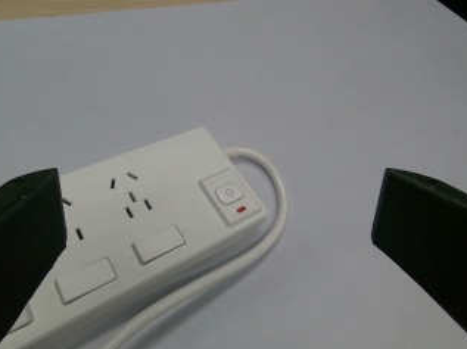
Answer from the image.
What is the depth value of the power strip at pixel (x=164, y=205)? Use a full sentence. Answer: From the lens, the power strip at pixel (x=164, y=205) is about 20.2 centimeters away.
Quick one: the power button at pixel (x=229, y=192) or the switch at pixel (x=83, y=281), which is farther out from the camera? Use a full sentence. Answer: Of the switch at pixel (x=83, y=281) and the power button at pixel (x=229, y=192), the one farther from the camera is the power button.
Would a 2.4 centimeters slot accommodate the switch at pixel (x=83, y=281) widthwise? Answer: yes
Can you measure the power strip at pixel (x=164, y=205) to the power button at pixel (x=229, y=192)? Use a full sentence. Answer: The direct distance between the power strip at pixel (x=164, y=205) and the power button at pixel (x=229, y=192) works out to 4.4 centimeters.
